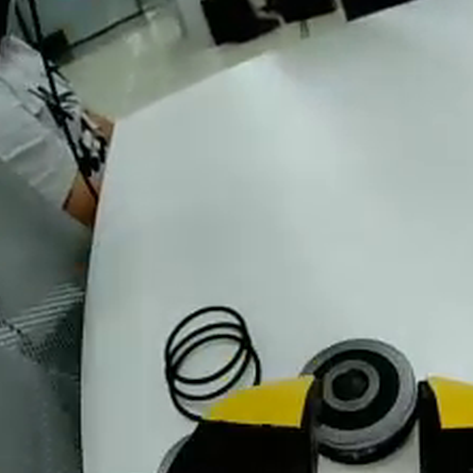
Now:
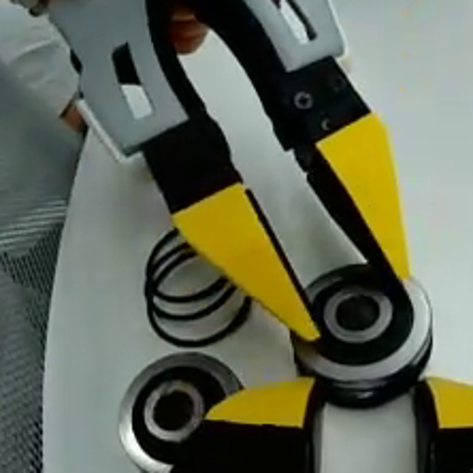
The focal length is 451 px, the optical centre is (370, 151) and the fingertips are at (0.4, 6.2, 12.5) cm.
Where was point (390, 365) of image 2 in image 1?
[382, 420]
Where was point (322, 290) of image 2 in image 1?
[319, 366]
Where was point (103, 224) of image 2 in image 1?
[119, 311]
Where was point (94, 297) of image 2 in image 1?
[119, 378]
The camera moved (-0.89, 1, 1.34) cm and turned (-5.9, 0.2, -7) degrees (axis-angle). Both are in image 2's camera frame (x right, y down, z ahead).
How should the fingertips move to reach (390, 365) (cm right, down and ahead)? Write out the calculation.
In image 1: (382, 420)
Lens distortion: too large to triangulate
Depth: about 11.3 cm
Right of the camera: about 0.5 cm
Down from the camera: about 5.8 cm
From the fingertips = (right, down, depth) - fingertips = (0.5, 5.8, 11.3) - (0.4, 6.2, 12.5) = (0.1, -0.4, -1.2) cm
Between the fingers? yes
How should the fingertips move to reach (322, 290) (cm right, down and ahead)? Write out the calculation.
In image 1: (319, 366)
Lens distortion: too large to triangulate
Depth: about 13.1 cm
Right of the camera: about -1.4 cm
Down from the camera: about 4.2 cm
From the fingertips = (right, down, depth) - fingertips = (-1.4, 4.2, 13.1) - (0.4, 6.2, 12.5) = (-1.8, -2.0, 0.6) cm
Between the fingers? no
